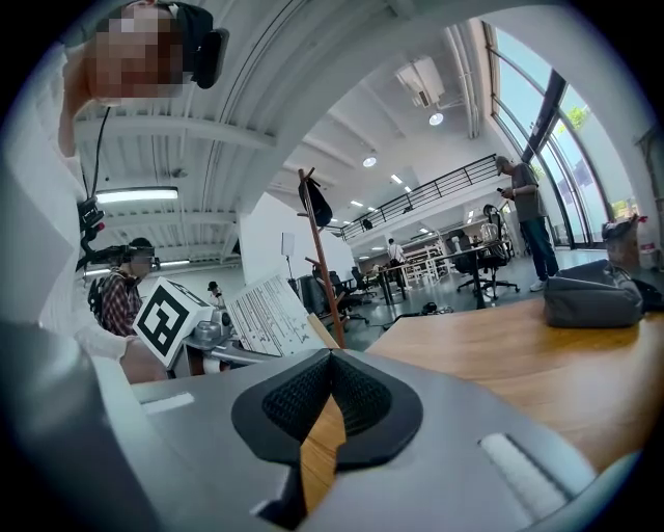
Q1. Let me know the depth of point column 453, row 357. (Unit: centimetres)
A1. Its depth is about 33.0 cm.

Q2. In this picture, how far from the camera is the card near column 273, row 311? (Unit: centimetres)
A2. It's 19.1 cm away.

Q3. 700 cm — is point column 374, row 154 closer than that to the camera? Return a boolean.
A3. True

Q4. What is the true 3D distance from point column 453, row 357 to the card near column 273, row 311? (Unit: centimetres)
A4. It comes to 47.3 cm.

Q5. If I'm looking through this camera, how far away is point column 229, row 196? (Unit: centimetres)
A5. The camera is 229.7 cm from point column 229, row 196.

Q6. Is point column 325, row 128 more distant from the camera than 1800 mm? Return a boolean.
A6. True

